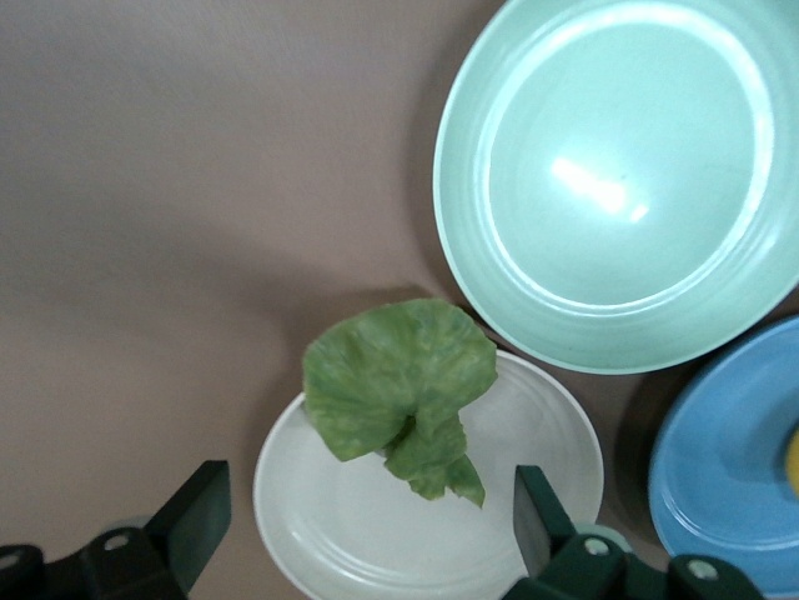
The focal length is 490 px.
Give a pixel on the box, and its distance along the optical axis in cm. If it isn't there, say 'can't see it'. can't see it
Give the pixel coordinates of the beige plate. If it isn't there, say 'can't see it'. (537, 438)
How far sideways must you move the gripper to be aligned with the lettuce at (401, 388)? Use cm. If it isn't there, say 'can't see it'. right by 0.9 centimetres
